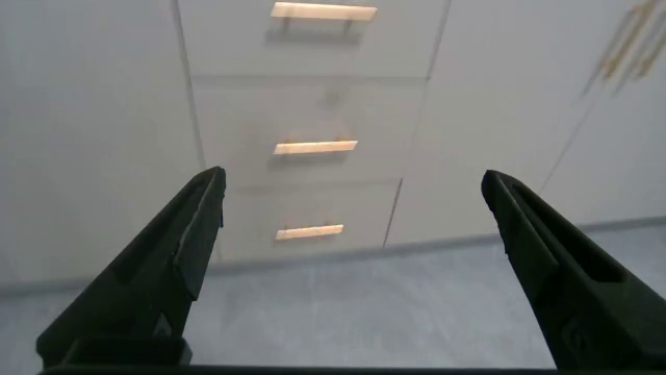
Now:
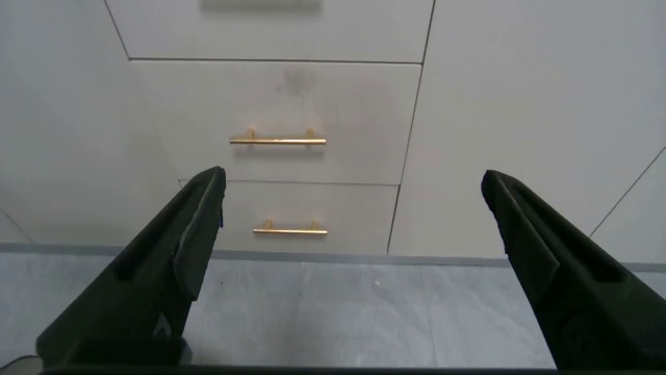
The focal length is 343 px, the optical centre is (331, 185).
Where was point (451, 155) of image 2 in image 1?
[440, 150]
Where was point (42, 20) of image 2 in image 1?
[121, 47]
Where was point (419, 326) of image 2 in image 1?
[424, 298]
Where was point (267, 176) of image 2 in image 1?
[295, 181]
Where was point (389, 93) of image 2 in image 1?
[402, 102]
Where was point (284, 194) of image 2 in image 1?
[307, 196]
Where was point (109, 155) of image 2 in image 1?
[147, 173]
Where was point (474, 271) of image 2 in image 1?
[451, 249]
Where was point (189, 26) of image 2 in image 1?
[256, 52]
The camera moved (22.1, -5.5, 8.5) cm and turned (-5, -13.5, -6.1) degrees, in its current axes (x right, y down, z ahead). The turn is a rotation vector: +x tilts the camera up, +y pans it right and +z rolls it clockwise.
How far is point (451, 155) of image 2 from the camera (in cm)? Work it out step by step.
Match in image 1: (440, 150)
Lens distortion: small
With the camera's turn undone = (440, 150) rotated by (5, 13.5, 6.1) degrees = (546, 132)
Parallax in x = 546 - 451 = 95 px
Pixels from centre = 546 - 331 = 215 px
Depth = (focal length * move right - pixels from centre * move ahead) / parallax = (343 * 22.1 - 215 * 8.5) / 95 = (7580.3 - 1827.5) / 95 = 5752.8 / 95 = 60.6 cm
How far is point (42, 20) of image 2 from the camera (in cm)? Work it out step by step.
Match in image 1: (121, 47)
Lens distortion: small
With the camera's turn undone = (121, 47) rotated by (5, 13.5, 6.1) degrees = (229, 11)
Parallax in x = 229 - 42 = 187 px
Pixels from centre = 229 - 331 = -102 px
Depth = (focal length * move right - pixels from centre * move ahead) / parallax = (343 * 22.1 - (-102) * 8.5) / 187 = (7580.3 - (-867)) / 187 = 8447.3 / 187 = 45.2 cm
